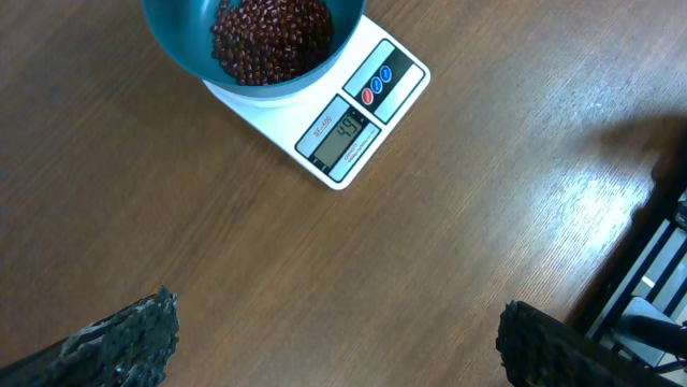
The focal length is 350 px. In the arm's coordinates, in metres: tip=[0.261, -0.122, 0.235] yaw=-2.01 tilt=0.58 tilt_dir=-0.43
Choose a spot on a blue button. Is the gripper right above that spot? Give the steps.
Blue button: pixel (384, 71)
Going straight down, the gripper lands at: (344, 259)
Error right in the picture ~ 0.038 m
Error up in the picture ~ 0.182 m
Picture right, in the arm's axes = (cos(yaw), sin(yaw)) = (cos(-2.01), sin(-2.01)) = (-0.425, -0.905)
Picture up, in the arm's axes = (-sin(yaw), cos(yaw)) = (0.905, -0.425)
Move = error right * picture right + error up * picture up = 0.038 * (-0.425, -0.905) + 0.182 * (0.905, -0.425) = (0.149, -0.112) m
Target = tip + move = (0.261, -0.122) + (0.149, -0.112) = (0.410, -0.234) m
Distance to move = sqrt(0.149**2 + (-0.112)**2) = 0.186 m
Lined up (within 0.02 m)? 0.186 >= 0.02, so no
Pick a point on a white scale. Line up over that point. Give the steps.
White scale: pixel (330, 123)
Going straight down, the gripper lands at: (344, 259)
Error right in the picture ~ -0.014 m
Error up in the picture ~ 0.128 m
Picture right, in the arm's axes = (cos(yaw), sin(yaw)) = (cos(-2.01), sin(-2.01)) = (-0.425, -0.905)
Picture up, in the arm's axes = (-sin(yaw), cos(yaw)) = (0.905, -0.425)
Move = error right * picture right + error up * picture up = -0.014 * (-0.425, -0.905) + 0.128 * (0.905, -0.425) = (0.122, -0.042) m
Target = tip + move = (0.261, -0.122) + (0.122, -0.042) = (0.383, -0.164) m
Distance to move = sqrt(0.122**2 + (-0.042)**2) = 0.129 m
Lined up to begin with (within 0.02 m)? 0.129 >= 0.02, so no
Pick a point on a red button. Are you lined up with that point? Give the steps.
Red button: pixel (368, 97)
Going straight down, the gripper lands at: (344, 259)
Error right in the picture ~ 0.022 m
Error up in the picture ~ 0.155 m
Picture right, in the arm's axes = (cos(yaw), sin(yaw)) = (cos(-2.01), sin(-2.01)) = (-0.425, -0.905)
Picture up, in the arm's axes = (-sin(yaw), cos(yaw)) = (0.905, -0.425)
Move = error right * picture right + error up * picture up = 0.022 * (-0.425, -0.905) + 0.155 * (0.905, -0.425) = (0.131, -0.086) m
Target = tip + move = (0.261, -0.122) + (0.131, -0.086) = (0.392, -0.208) m
Distance to move = sqrt(0.131**2 + (-0.086)**2) = 0.157 m
Lined up (within 0.02 m)? 0.157 >= 0.02, so no
